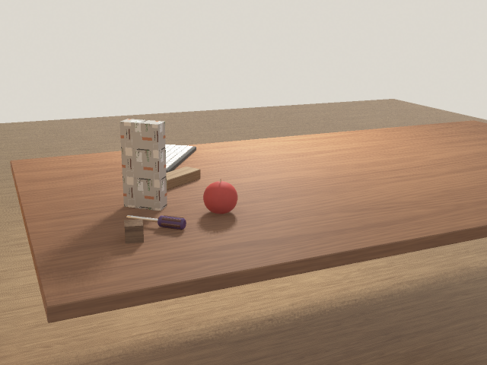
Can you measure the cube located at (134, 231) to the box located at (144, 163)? From the cube located at (134, 231) to the box located at (144, 163) it is 0.22 m.
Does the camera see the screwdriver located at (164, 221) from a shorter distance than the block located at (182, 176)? yes
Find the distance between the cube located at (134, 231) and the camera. Looking through the camera, the cube located at (134, 231) is about 1.14 m away.
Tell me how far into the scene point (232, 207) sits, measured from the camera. The z-distance from the camera to point (232, 207) is 1.30 m.
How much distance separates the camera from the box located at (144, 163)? The box located at (144, 163) sits 1.31 m from the camera.
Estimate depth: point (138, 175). From where the picture was taken, point (138, 175) is about 1.32 m away.
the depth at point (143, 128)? The depth at point (143, 128) is 1.28 m.
